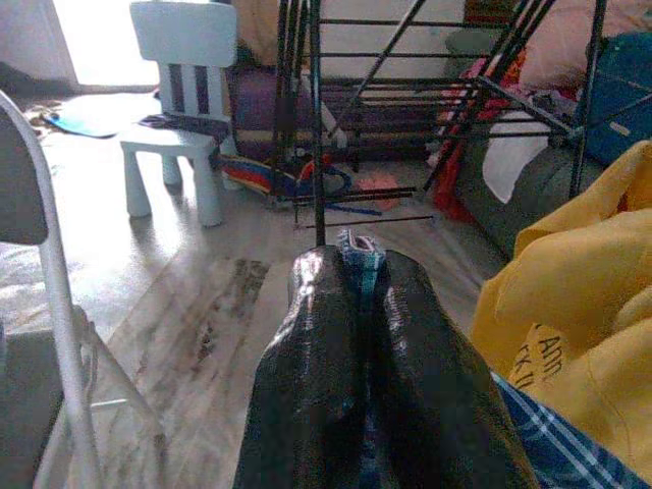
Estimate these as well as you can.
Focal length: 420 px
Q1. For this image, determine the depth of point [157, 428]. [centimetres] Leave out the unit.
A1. 76.3

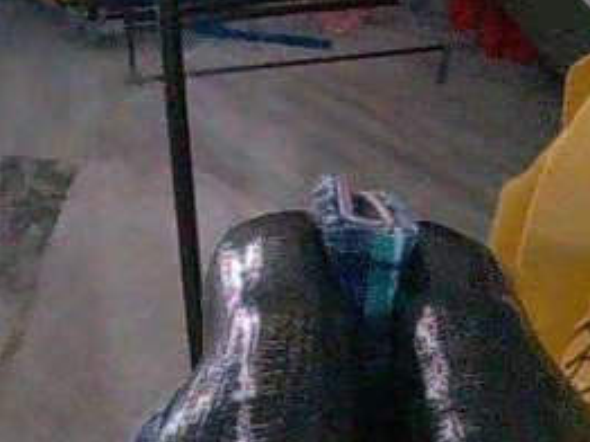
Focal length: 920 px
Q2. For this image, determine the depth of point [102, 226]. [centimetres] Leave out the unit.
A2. 105.8

